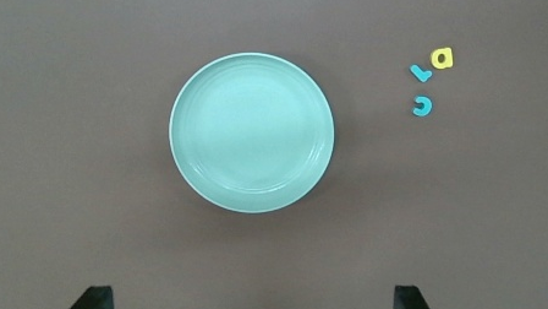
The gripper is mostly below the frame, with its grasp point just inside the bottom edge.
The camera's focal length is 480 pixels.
<question>How much lateral travel brings the tool tip in line with the green plate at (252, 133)? Give it in cm. Just the number. Positive means right.</question>
<answer>-3.1</answer>
<question>how far forward along the gripper's pointing direction is the green plate relative to the finger tips
Give it in cm. Just the number.</question>
<answer>43.0</answer>
<question>Up or down, and how much, to bring the fingers in line with the green plate in the wrist camera picture? Give it in cm. Just the number. Count up as positive.</question>
<answer>0.5</answer>
